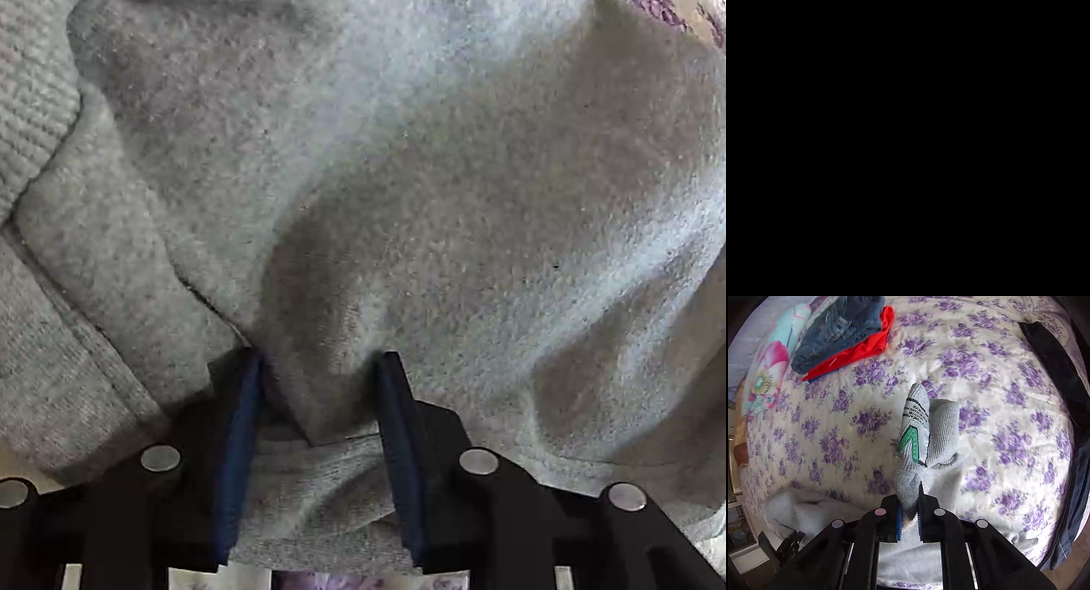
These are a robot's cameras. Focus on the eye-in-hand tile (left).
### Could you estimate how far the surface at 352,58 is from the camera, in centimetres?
The depth is 9.8 centimetres.

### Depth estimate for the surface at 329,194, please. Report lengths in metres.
It's about 0.114 metres away.

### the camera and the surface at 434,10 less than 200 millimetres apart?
Yes

